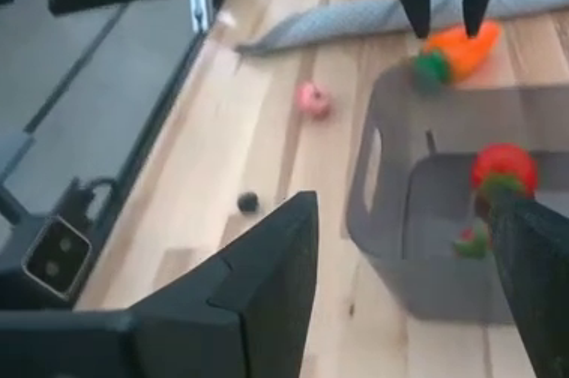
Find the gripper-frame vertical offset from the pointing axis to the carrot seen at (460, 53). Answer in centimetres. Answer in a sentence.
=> The up/down move of the end effector in its own frame that lines it up with the carrot seen at (460, 53) is 2.8 cm down.
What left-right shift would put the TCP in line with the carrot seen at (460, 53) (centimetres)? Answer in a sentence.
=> For the fingers to line up with the carrot seen at (460, 53), the hand should shift 7.0 cm right.
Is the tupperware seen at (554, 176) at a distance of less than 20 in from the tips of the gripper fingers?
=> Yep
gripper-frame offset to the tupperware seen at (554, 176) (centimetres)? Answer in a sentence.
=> The fingertips will meet the tupperware seen at (554, 176) after a gripper-frame move of 11.7 cm right, 8.8 cm down and 19.0 cm forward.
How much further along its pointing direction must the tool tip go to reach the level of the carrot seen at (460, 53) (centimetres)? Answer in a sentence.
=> In the gripper's forward direction, the gap from the tips to the carrot seen at (460, 53) measures 29.0 cm.
